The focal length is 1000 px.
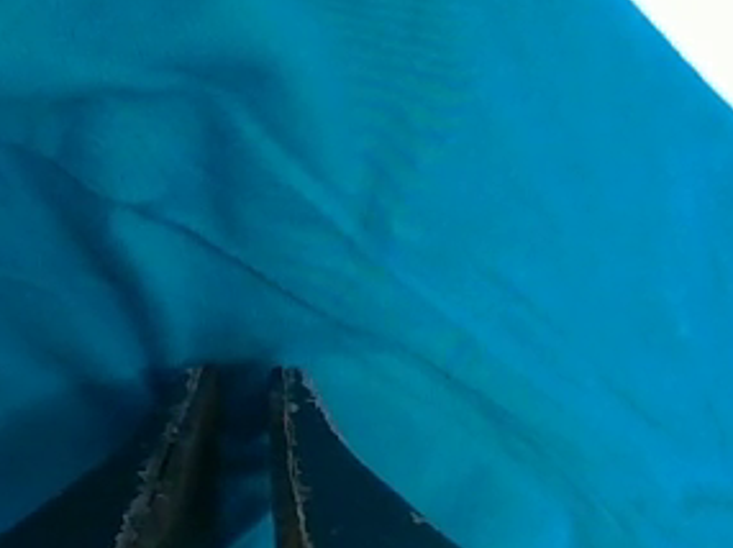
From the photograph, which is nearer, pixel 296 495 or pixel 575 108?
pixel 296 495

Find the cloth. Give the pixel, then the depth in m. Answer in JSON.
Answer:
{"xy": [231, 103], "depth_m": 0.145}

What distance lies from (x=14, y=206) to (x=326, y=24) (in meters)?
0.05

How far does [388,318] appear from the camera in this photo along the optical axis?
0.16 meters

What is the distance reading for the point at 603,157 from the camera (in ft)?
0.57

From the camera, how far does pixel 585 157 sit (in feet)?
0.57

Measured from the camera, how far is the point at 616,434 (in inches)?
7.56

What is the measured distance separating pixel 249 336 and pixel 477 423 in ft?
0.15

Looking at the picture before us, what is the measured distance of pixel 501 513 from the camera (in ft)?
0.59

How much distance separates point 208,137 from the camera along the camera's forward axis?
0.476 feet

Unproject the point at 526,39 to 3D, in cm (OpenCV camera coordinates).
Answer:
(2.6, -3.8, 16.3)

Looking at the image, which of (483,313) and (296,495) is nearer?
(296,495)

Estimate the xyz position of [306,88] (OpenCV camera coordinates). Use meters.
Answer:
(-0.009, -0.028, 0.148)

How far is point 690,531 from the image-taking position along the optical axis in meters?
0.21

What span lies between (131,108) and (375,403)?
2.41 inches

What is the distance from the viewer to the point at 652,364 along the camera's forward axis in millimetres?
192

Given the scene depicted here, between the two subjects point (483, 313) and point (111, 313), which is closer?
point (111, 313)
